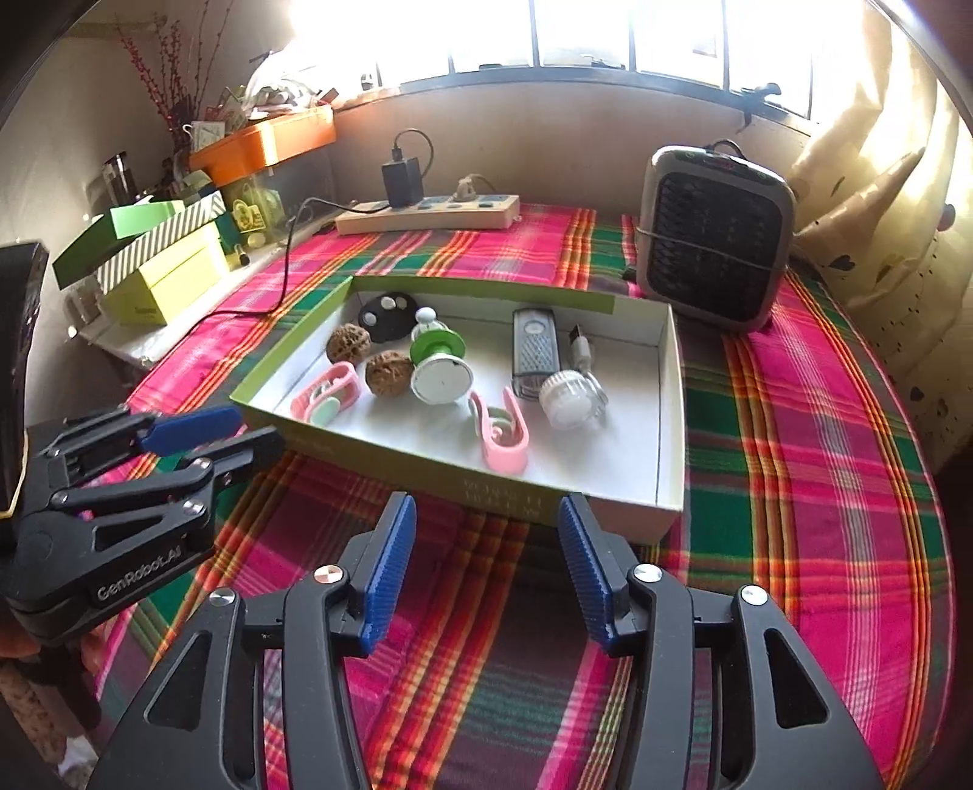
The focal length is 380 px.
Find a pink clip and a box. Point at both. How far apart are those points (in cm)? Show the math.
Pink clip: at (505, 434), depth ≈ 18.4 cm
Box: at (626, 459), depth ≈ 17.8 cm
Offset in the image plane ≈ 6.3 cm
Depth offset = 18.4 − 17.8 = 0.6 cm
Total distance = √(offset in the image plane² + depth offset²) = √(6.3² + 0.6²) = 6.3 cm
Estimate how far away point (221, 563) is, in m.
0.152
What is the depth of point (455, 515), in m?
0.168
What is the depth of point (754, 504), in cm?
15.1
